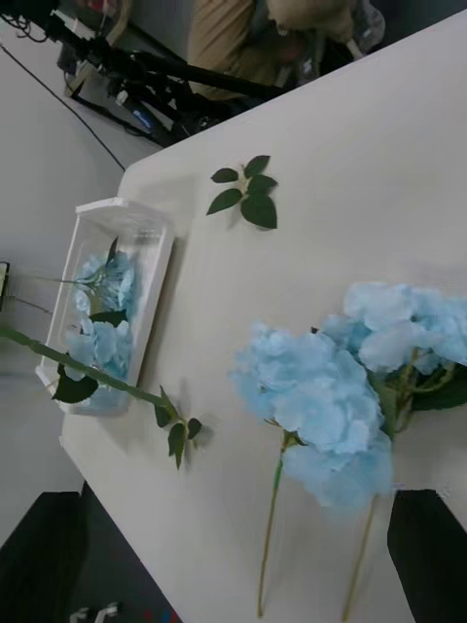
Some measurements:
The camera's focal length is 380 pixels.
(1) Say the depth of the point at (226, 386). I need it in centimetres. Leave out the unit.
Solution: 51.1
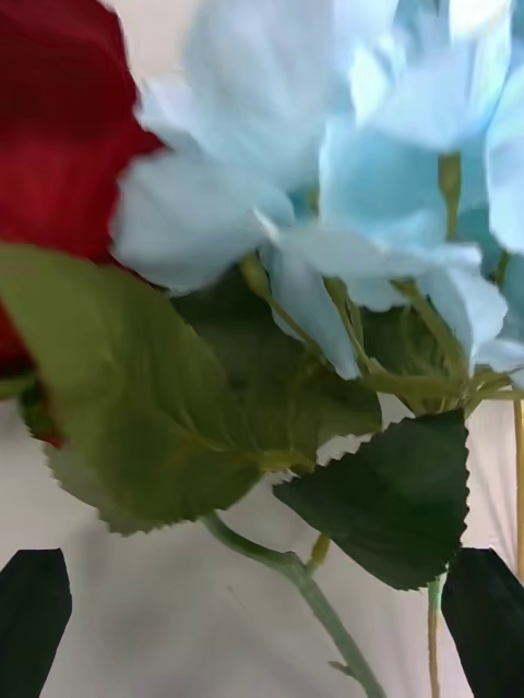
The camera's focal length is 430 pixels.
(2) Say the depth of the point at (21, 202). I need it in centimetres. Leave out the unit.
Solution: 6.2
